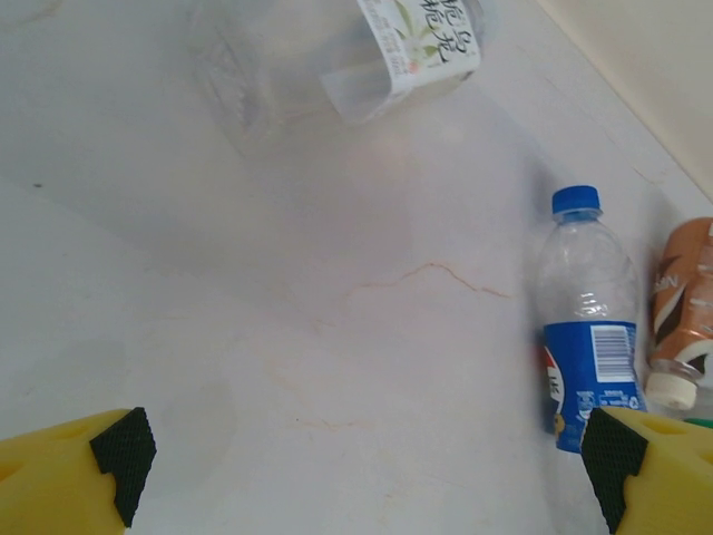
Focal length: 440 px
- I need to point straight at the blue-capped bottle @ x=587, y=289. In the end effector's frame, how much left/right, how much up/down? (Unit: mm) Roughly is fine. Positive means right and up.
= [139, -57]
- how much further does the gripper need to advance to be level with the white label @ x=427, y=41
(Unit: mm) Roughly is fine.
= 187
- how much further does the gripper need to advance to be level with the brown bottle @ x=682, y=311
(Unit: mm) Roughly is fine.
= 235
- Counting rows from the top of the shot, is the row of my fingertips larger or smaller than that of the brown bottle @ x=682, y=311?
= larger
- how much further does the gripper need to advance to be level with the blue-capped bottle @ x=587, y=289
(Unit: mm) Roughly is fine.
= 168
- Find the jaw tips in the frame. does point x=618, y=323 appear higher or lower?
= higher
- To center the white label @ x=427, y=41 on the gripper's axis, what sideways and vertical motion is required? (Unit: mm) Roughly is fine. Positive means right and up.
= [34, 79]
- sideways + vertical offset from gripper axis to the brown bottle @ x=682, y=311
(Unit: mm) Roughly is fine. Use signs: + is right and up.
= [261, -113]
